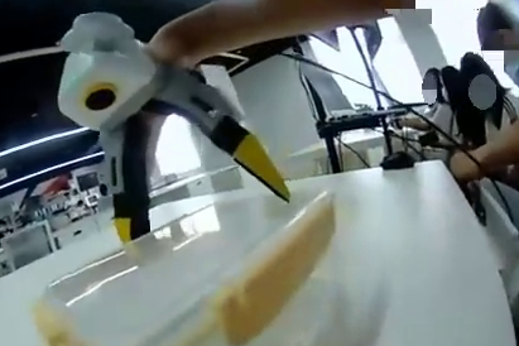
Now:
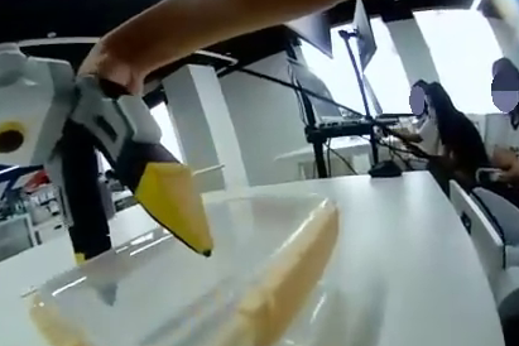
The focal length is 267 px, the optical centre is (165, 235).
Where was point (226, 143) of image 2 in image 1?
hidden
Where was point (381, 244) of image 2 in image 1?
[390, 237]
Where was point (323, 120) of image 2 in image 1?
[333, 114]
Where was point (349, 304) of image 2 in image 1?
[353, 301]
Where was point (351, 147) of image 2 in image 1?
[365, 140]
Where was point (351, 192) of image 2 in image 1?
[362, 185]
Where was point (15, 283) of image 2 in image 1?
[32, 288]
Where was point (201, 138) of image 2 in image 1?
hidden
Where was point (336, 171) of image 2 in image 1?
[349, 165]
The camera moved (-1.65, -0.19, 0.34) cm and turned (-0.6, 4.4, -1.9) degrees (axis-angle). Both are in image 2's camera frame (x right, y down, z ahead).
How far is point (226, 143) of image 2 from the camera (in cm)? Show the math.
In image 1: hidden, so can't triangulate
Depth by eye ≈ 443.8 cm
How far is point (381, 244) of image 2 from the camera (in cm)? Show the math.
In image 1: (390, 237)
Lens distortion: too large to triangulate
Depth by eye ≈ 22.1 cm
